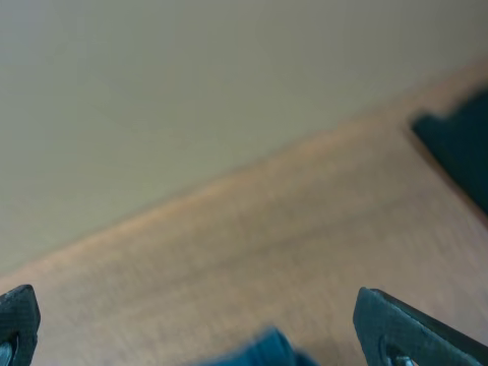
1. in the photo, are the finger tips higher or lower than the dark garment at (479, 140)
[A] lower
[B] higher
[A] lower
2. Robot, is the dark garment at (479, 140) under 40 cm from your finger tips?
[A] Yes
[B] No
[A] Yes
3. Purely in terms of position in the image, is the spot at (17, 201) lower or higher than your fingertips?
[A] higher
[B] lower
[A] higher
